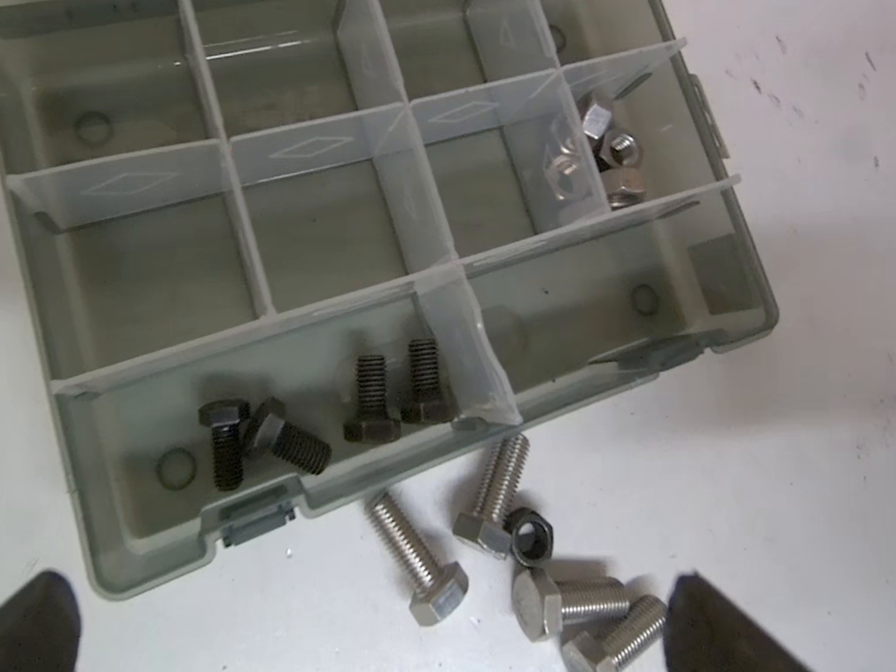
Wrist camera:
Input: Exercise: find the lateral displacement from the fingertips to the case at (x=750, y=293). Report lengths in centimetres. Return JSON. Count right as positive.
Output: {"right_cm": 17.6}
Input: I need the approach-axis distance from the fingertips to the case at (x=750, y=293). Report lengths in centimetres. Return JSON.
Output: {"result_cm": 18.1}
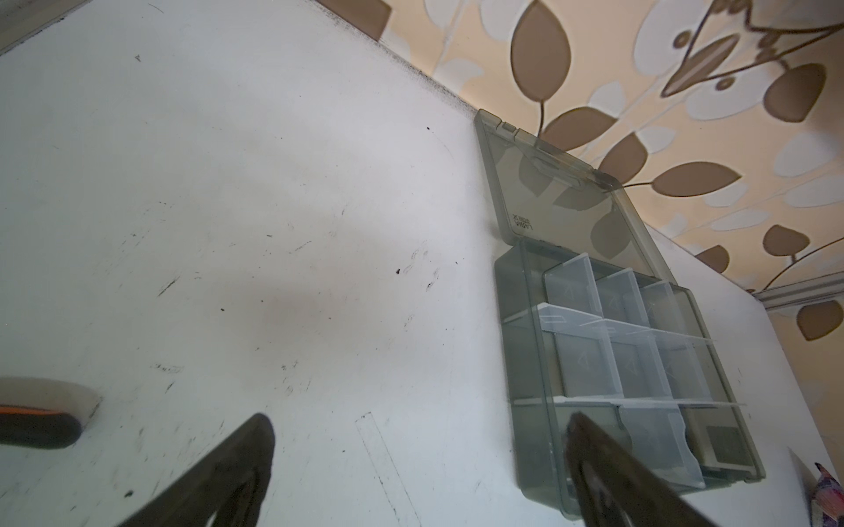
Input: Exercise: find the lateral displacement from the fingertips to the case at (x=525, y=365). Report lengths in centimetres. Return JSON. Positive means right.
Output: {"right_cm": 8.6}
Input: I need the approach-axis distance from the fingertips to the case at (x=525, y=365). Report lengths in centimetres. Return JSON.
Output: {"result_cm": 11.8}
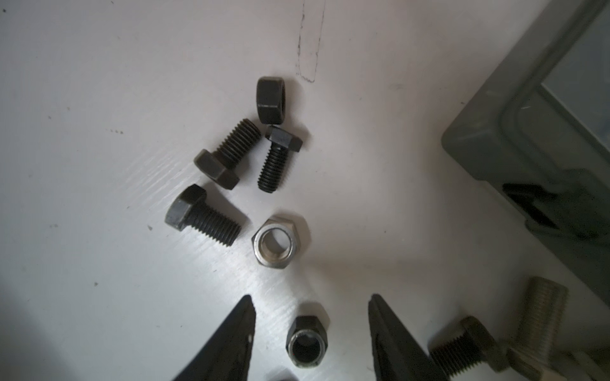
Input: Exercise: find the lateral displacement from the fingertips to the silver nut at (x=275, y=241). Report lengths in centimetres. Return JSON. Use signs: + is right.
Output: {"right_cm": -2.0}
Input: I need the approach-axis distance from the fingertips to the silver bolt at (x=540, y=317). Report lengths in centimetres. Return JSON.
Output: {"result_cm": 1.6}
